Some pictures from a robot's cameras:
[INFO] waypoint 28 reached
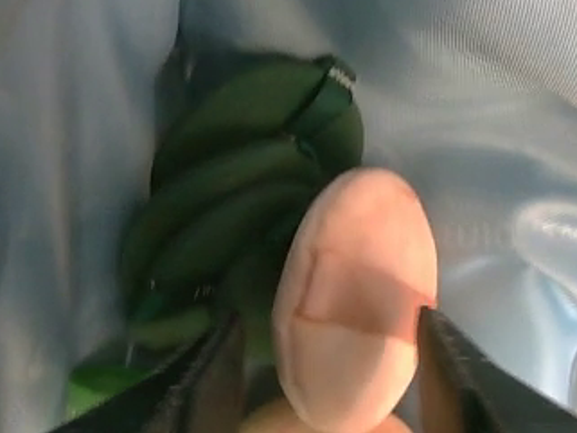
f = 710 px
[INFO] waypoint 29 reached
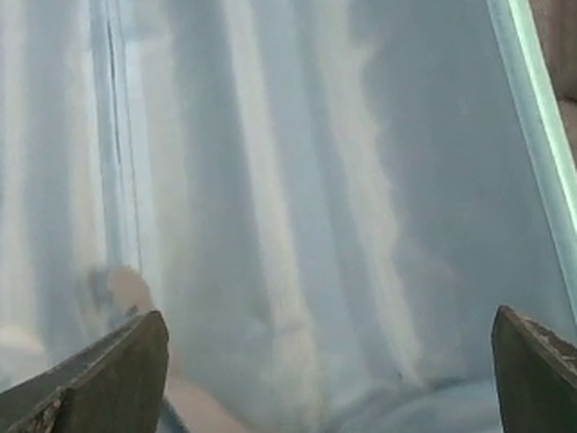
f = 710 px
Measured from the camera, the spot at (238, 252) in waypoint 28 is 5.7 in away.
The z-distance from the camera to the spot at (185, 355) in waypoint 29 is 14.8 in.
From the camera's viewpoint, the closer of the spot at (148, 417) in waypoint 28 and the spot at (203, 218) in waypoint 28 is the spot at (148, 417) in waypoint 28.
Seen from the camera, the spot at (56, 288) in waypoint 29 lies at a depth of 14.1 in.
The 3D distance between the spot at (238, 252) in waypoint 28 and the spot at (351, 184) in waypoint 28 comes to 1.1 in.
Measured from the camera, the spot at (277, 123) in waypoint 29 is 17.3 in away.
